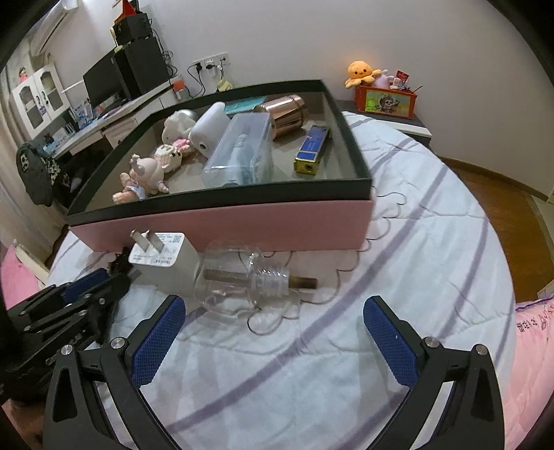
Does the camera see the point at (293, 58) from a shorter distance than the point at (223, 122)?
Nope
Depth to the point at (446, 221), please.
13.5 cm
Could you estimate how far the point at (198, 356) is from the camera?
11.3 cm
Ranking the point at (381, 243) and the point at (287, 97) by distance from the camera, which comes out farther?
The point at (287, 97)
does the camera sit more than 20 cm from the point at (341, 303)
Nope
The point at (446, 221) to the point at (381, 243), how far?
7.2 cm
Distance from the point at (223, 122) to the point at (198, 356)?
22.2 cm
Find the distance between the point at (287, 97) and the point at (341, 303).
22.5 cm
